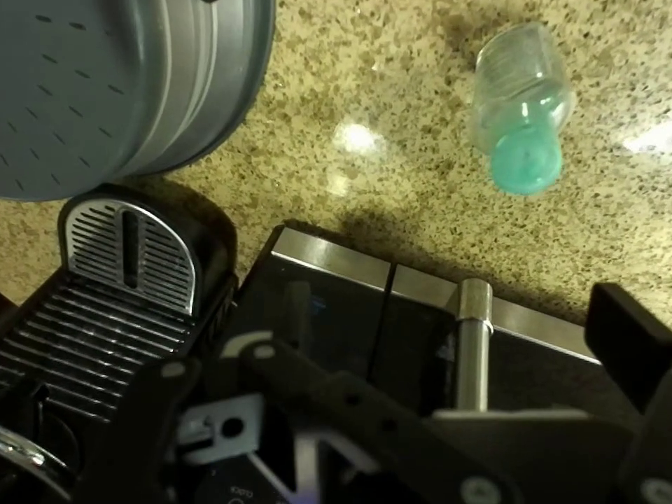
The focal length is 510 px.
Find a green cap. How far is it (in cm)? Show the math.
Location: (526, 156)
Endpoints: (517, 120), (532, 193)
Apparent size = sqrt((532 - 517)^2 + (193 - 120)^2) = 75 px
Real size ≈ 2.5 cm
Depth = focal length * real size / apparent size = 510 * 2.5 / 75 = 17.0 cm
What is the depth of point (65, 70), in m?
0.22
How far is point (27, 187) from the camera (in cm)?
26.6
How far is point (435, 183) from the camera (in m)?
0.31
